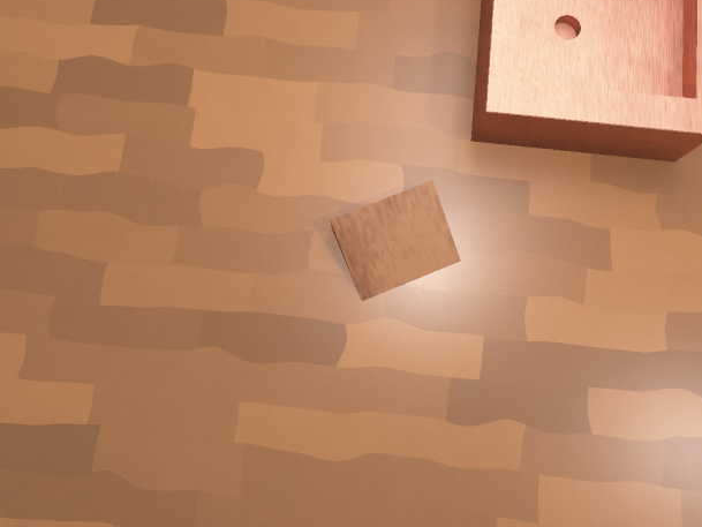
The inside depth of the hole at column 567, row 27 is 0.8 centimetres.
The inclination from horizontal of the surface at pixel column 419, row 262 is 22°.
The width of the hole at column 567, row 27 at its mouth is 1.5 centimetres.
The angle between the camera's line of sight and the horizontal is 80°.
